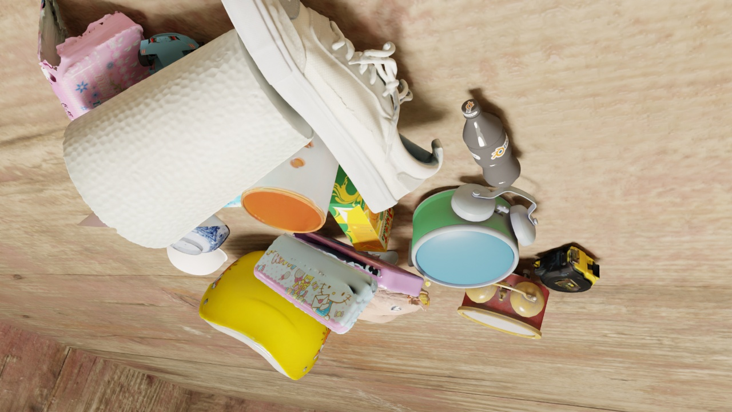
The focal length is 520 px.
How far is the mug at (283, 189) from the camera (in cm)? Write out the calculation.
Edges: (253, 218), (332, 153)
Real span ≈ 10.0 cm
Apparent span = sqrt((332 - 253)^2 + (218 - 153)^2) = 102 px
Depth = focal length * real span / apparent span = 520 * 10.0 / 102 = 51.0 cm
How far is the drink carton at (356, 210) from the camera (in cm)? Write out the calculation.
Edges: (338, 167), (386, 251)
Real span ≈ 11.3 cm
Apparent span = sqrt((386 - 338)^2 + (251 - 167)^2) = 97 px
Depth = focal length * real span / apparent span = 520 * 11.3 / 97 = 60.6 cm
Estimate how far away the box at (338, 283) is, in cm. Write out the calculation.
Edges: (271, 244), (422, 308)
Real span ≈ 20.7 cm
Apparent span = sqrt((422 - 271)^2 + (308 - 244)^2) = 164 px
Depth = focal length * real span / apparent span = 520 * 20.7 / 164 = 65.6 cm
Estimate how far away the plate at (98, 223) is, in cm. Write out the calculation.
Edges: (82, 220), (224, 223)
Real span ≈ 18.1 cm
Apparent span = sqrt((224 - 82)^2 + (223 - 220)^2) = 142 px
Depth = focal length * real span / apparent span = 520 * 18.1 / 142 = 66.3 cm
